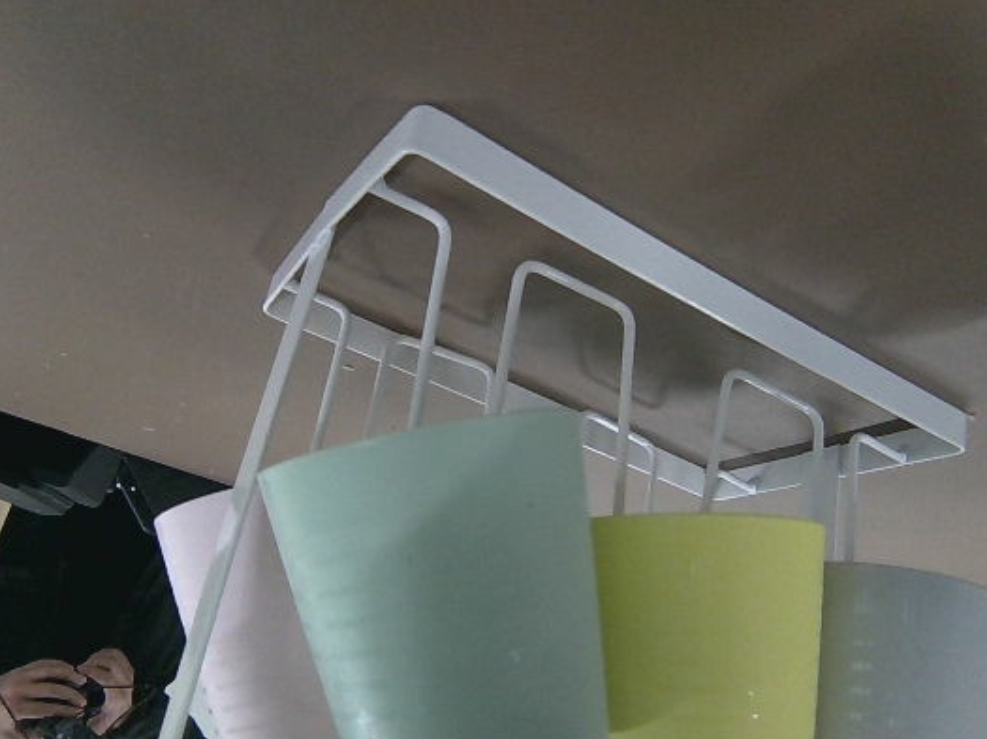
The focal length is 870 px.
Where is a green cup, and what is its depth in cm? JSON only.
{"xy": [437, 550], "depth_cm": 17.1}
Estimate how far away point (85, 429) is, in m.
0.573
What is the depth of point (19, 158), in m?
0.280
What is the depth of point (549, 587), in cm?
18.0
